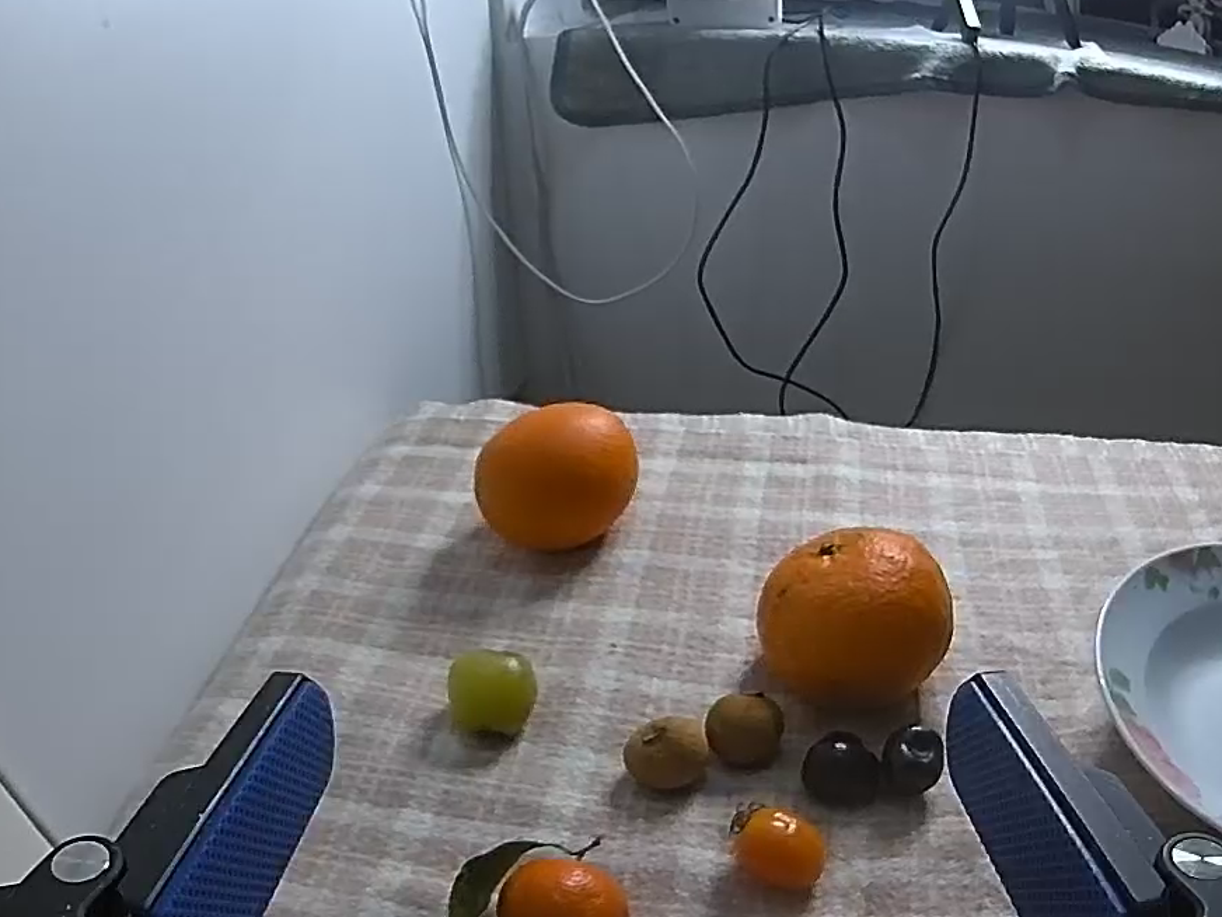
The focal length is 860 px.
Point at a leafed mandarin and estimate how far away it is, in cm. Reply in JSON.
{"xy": [561, 913], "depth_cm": 21.4}
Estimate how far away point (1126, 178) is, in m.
0.628
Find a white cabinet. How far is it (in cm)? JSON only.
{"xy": [25, 213], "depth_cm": 23.3}
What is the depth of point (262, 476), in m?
0.403
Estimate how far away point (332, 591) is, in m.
0.382
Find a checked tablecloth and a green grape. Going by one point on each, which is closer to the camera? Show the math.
Checked tablecloth: at (1145, 480), depth ≈ 42.7 cm
Green grape: at (492, 689), depth ≈ 30.4 cm
Depths: 30.4 < 42.7
Closer to the camera: green grape
